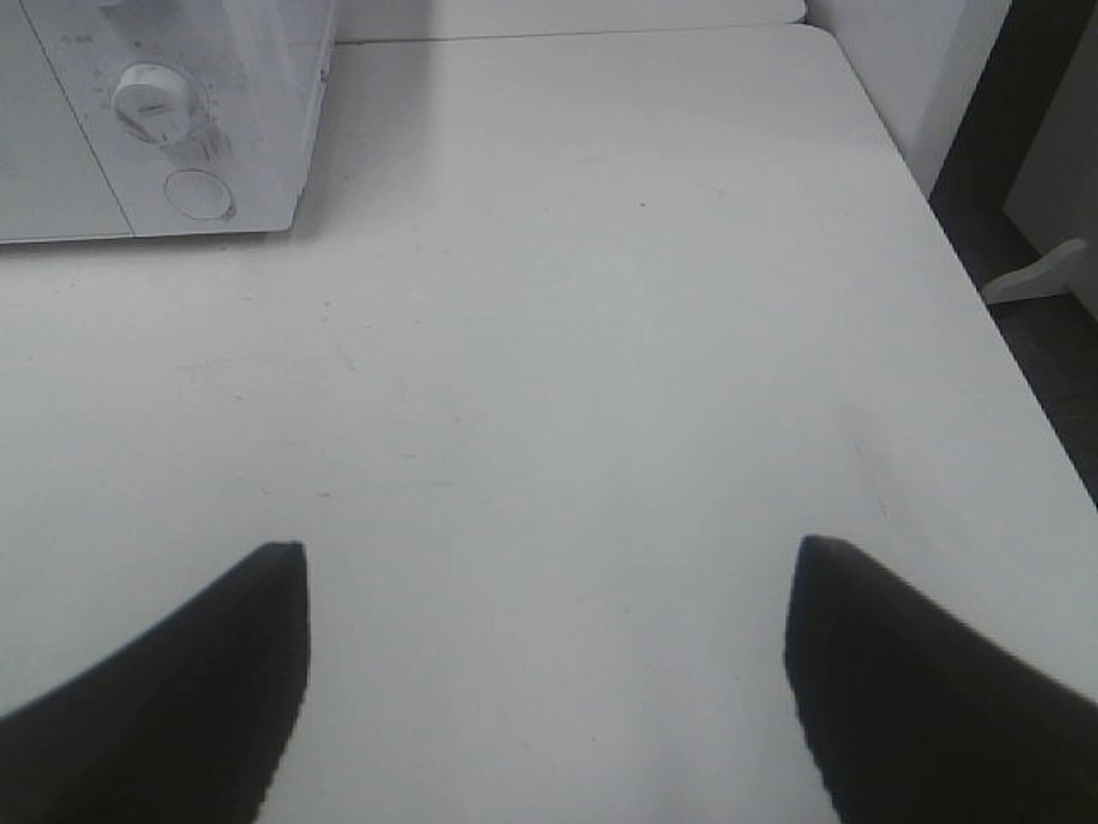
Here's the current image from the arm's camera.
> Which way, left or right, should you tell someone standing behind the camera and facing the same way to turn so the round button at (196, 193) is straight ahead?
Left
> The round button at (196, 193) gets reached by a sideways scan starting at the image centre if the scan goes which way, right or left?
Left
